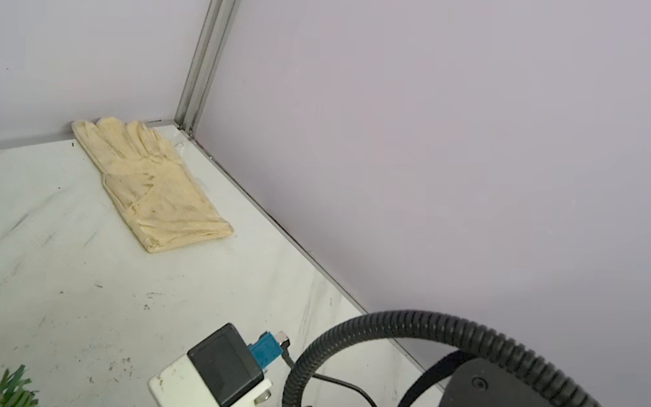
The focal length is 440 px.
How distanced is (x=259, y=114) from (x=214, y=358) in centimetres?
59.4

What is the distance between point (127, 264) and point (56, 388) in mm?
156

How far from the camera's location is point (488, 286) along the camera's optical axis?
2.001ft

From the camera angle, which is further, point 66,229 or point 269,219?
point 269,219

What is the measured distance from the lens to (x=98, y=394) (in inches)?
15.36

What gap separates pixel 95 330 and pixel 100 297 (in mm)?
40

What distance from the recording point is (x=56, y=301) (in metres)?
0.43

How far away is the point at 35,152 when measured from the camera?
560 mm

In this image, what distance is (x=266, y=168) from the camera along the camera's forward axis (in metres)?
0.77

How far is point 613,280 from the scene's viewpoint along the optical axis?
1.741ft

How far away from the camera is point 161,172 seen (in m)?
0.64

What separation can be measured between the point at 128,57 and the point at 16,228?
292mm

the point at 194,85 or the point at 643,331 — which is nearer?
the point at 643,331

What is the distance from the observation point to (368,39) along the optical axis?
24.24 inches

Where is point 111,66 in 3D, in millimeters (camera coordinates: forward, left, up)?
(634, 311, 184)

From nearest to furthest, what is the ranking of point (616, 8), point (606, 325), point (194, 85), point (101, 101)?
point (616, 8) < point (606, 325) < point (101, 101) < point (194, 85)

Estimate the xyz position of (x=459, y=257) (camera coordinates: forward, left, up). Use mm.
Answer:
(623, -185, -71)

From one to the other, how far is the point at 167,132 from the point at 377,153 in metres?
0.35

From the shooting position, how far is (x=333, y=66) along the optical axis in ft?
2.15

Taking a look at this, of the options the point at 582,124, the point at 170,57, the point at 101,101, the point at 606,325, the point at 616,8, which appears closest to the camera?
the point at 616,8

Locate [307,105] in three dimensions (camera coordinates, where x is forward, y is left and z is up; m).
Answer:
(0.692, 0.030, 0.143)

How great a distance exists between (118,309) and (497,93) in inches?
19.38
